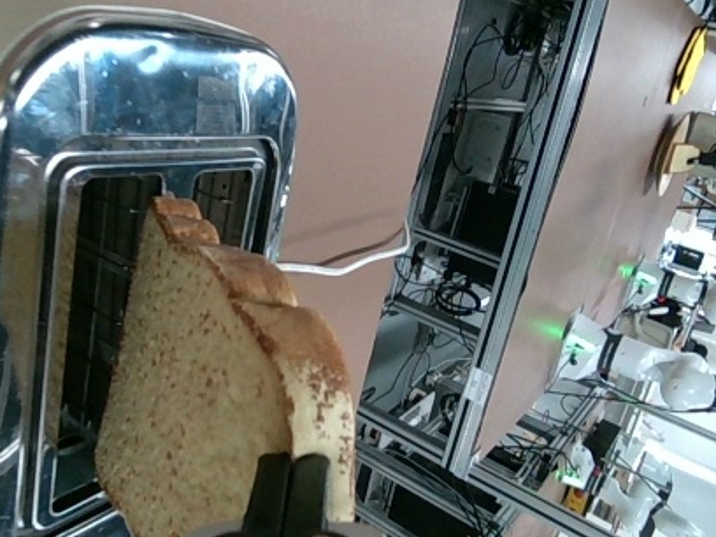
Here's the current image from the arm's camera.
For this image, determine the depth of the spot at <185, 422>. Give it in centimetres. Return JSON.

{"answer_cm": 19.7}

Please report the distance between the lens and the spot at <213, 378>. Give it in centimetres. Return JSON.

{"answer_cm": 18.5}

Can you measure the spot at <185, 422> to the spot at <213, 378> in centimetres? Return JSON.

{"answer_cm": 2.1}

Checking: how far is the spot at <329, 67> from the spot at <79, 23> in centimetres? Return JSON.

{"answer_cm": 42.4}

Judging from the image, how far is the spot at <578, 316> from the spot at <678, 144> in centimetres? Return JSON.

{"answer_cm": 77.4}

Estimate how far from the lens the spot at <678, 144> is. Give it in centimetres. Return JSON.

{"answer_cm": 231.5}

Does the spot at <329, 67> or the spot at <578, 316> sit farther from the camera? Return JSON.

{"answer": "spot at <578, 316>"}

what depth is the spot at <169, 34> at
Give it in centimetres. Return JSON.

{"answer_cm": 23.2}

